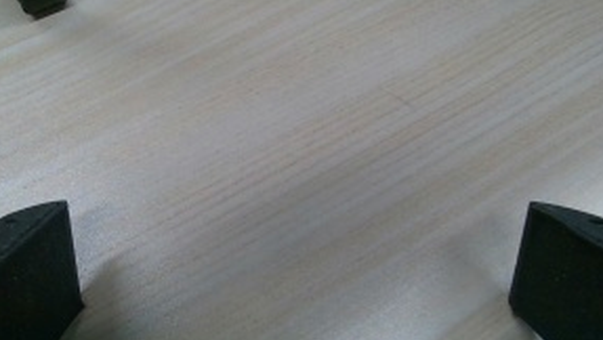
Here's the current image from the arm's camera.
Which one is farther, camera-wise: point [440, 147] or point [255, 273]?
Answer:
Point [440, 147]
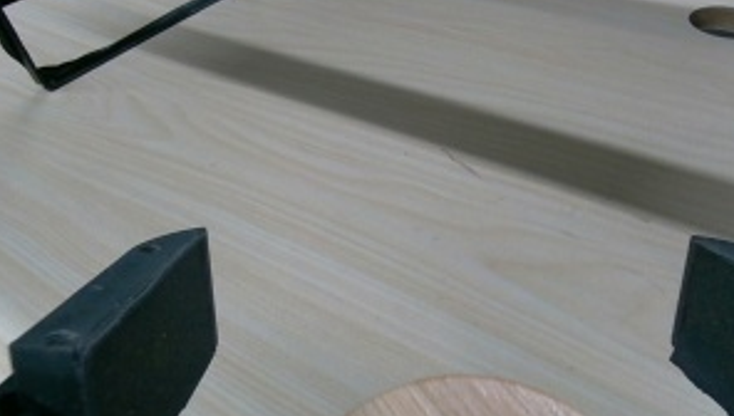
Which one is farther, camera-wise: point [583, 21] or point [291, 298]?
Answer:
Point [583, 21]
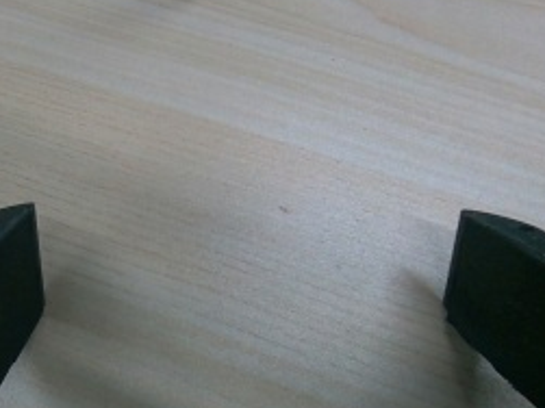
Which one is farther, camera-wise: point [16, 261] or point [437, 296]?
Answer:
Point [437, 296]
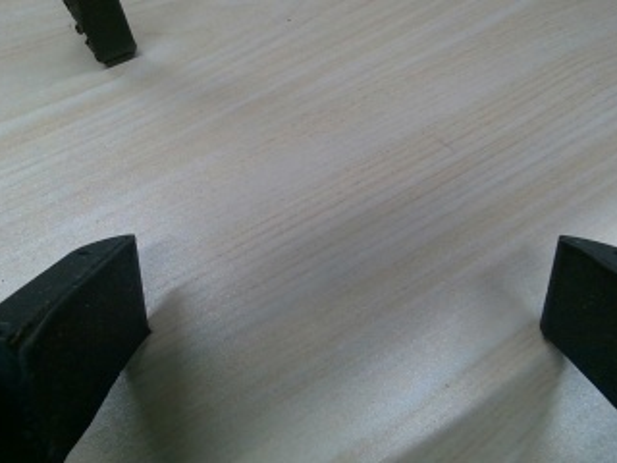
Which one is farther, camera-wise: point [220, 269] or point [187, 78]?
Answer:
Point [187, 78]
